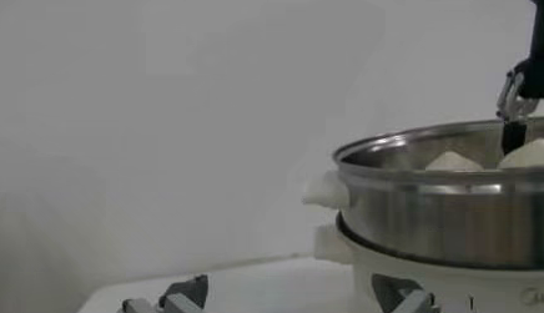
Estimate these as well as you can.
Between the spot at x=190, y=176 and the spot at x=428, y=139, the more distant from the lens is the spot at x=190, y=176.
The distance between the lens and the spot at x=266, y=303 is 57cm.
From the viewpoint of this photo, the spot at x=20, y=182 is 69cm away.
